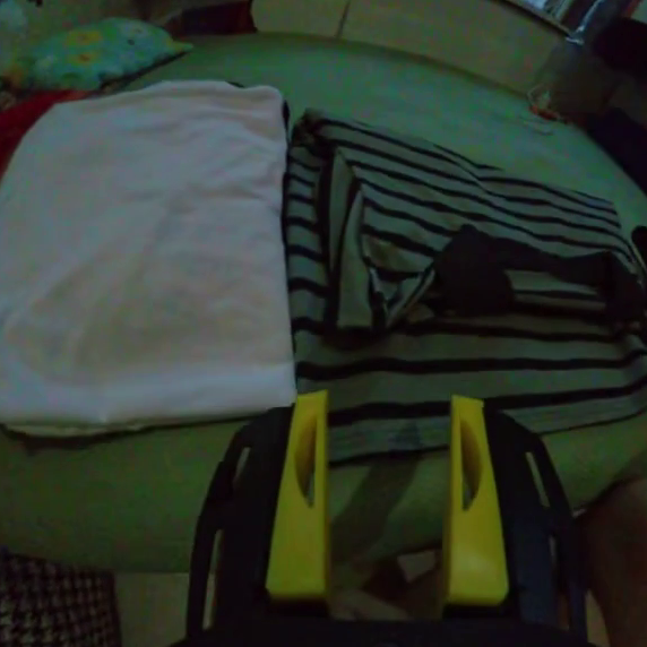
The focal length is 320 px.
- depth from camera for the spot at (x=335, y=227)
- roughly 16.4 inches
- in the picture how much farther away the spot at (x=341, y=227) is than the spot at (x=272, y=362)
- roughly 3.2 inches
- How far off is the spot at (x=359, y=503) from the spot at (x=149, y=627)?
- roughly 40.4 inches
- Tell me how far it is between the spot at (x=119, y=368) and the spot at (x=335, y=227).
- roughly 11.5 inches
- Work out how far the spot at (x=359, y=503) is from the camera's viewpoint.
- roughly 10.4 inches
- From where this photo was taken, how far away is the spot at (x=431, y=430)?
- roughly 11.8 inches
